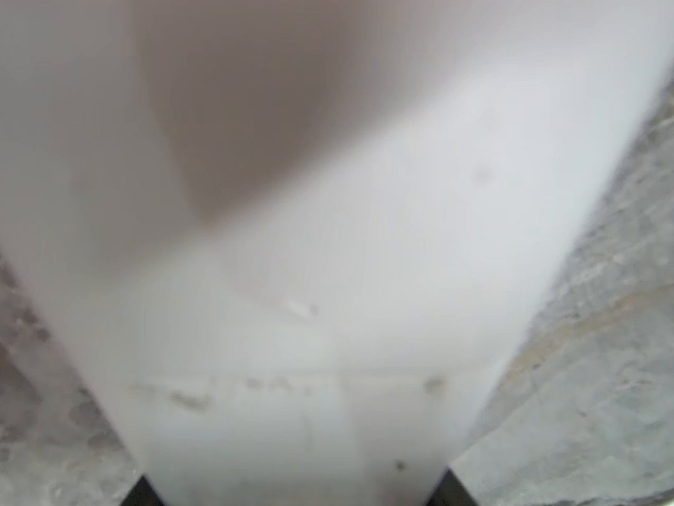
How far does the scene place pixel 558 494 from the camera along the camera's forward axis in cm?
13.8

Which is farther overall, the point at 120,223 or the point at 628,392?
the point at 628,392

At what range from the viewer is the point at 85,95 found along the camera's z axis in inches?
2.19

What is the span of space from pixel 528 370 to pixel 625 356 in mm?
28

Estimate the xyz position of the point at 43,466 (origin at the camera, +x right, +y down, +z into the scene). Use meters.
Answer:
(-0.082, 0.056, 0.089)

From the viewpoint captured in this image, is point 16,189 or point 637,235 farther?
point 637,235

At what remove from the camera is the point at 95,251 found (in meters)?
0.067

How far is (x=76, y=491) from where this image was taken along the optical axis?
0.313 feet

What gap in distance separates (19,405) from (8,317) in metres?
0.026

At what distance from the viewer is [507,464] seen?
0.408ft

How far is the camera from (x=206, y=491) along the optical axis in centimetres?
6.7

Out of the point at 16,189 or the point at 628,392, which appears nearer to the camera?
the point at 16,189

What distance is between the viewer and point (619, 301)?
0.101 meters

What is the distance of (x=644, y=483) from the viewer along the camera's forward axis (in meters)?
0.144

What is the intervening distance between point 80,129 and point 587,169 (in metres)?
0.101

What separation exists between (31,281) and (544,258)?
0.377 feet

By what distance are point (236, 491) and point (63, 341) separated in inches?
1.97

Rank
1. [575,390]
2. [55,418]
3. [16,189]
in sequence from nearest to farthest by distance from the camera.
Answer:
[16,189]
[55,418]
[575,390]

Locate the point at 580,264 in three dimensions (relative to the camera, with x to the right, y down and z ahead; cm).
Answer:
(5.7, 0.2, 9.3)

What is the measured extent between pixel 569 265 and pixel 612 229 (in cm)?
1.1

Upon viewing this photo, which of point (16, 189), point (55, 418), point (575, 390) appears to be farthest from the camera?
point (575, 390)

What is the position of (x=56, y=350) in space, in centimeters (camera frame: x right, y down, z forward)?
(-6.5, 2.1, 7.5)

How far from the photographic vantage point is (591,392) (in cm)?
11.5
